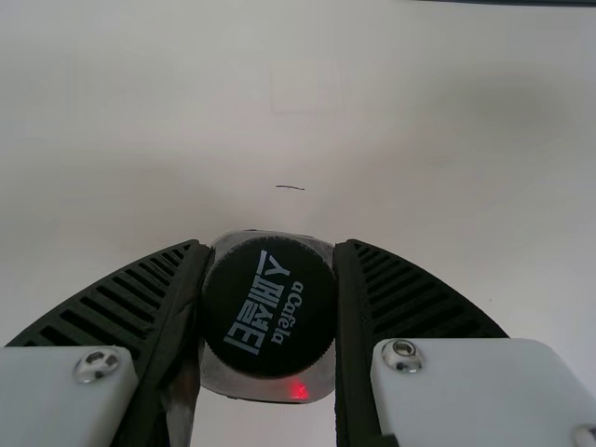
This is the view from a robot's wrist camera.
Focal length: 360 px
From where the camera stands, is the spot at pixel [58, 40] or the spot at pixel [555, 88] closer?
The spot at pixel [58, 40].
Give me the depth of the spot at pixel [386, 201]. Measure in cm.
About 30.0 cm.
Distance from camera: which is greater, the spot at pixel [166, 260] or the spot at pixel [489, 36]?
The spot at pixel [489, 36].
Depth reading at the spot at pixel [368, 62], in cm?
About 33.2 cm.
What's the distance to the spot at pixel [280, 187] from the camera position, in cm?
About 29.1 cm.
